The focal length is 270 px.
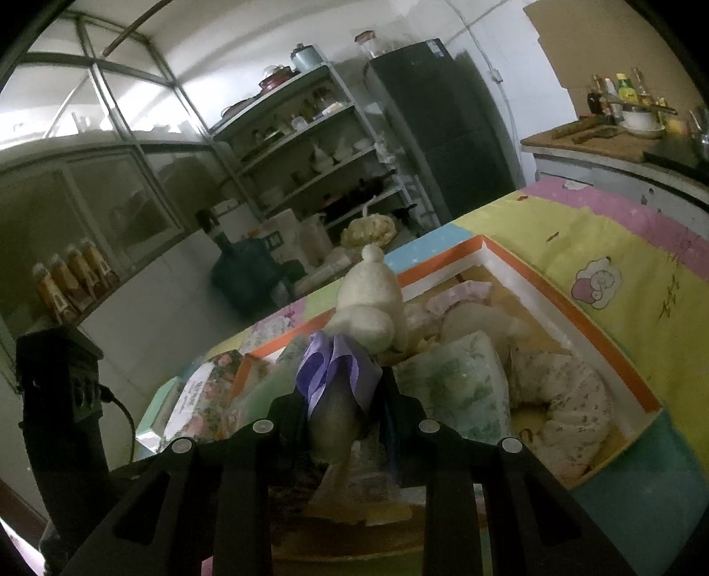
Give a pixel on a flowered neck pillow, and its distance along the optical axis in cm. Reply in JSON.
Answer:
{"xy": [570, 398], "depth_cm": 10.0}

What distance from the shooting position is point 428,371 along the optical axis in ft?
0.411

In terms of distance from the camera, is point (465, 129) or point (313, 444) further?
point (465, 129)

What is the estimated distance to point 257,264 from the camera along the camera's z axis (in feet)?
3.282

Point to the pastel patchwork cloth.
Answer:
(620, 247)

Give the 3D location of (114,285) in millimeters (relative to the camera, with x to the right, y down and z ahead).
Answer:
(-653, -49, 554)

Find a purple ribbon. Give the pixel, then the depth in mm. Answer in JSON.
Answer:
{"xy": [333, 372], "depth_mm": 93}

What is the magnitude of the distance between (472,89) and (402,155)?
77.1 centimetres

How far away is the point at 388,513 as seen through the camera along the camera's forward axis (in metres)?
0.105

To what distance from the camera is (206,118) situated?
5.596 feet

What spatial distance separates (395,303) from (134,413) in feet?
2.220

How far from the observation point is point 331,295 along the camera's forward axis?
402mm

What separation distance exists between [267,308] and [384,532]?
3.353 ft

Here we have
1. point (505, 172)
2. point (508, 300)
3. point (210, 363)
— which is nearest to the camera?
point (508, 300)

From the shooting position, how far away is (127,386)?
0.479 m

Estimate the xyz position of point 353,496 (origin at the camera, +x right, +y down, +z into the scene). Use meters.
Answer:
(0.002, 0.102, 0.118)

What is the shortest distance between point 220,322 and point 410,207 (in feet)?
4.999

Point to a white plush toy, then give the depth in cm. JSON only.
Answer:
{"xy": [373, 305], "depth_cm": 12.3}

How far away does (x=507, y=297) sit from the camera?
0.204 metres

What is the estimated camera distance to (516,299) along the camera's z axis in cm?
19.6

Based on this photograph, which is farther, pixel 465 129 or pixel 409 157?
pixel 409 157
